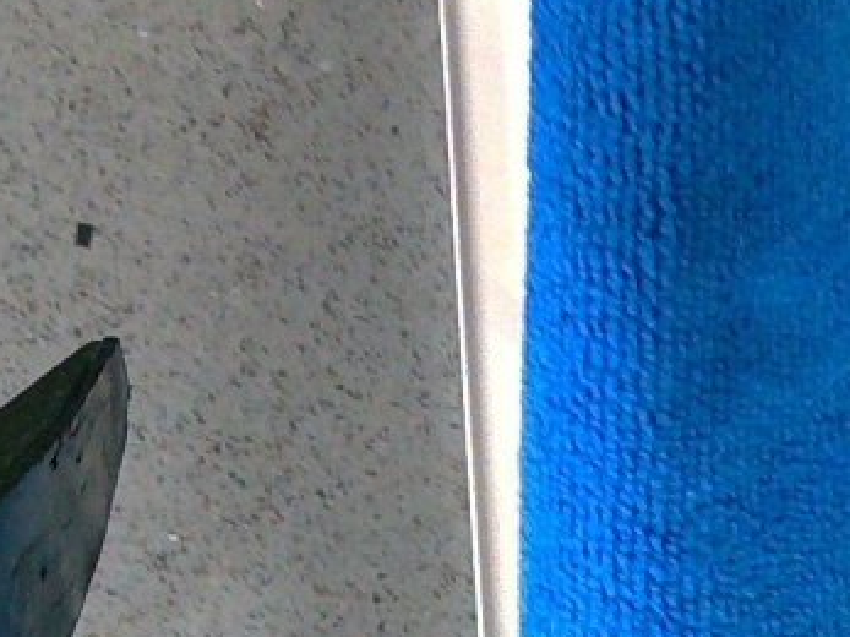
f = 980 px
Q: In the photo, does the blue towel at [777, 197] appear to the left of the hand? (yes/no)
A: no
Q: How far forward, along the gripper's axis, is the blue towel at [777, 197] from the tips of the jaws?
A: 1.3 in
